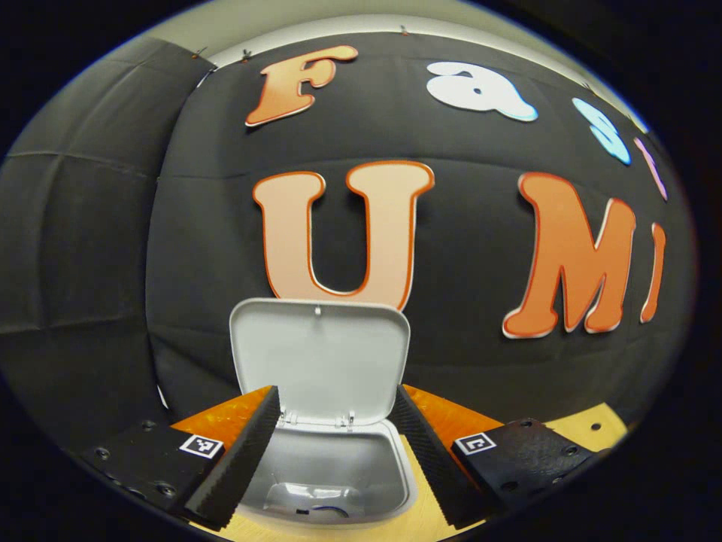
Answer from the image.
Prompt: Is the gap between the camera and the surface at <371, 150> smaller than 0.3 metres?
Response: no

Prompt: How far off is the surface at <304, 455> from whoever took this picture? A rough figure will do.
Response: 0.27 metres

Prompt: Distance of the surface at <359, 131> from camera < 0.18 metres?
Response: no

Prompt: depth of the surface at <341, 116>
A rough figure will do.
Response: 0.41 metres

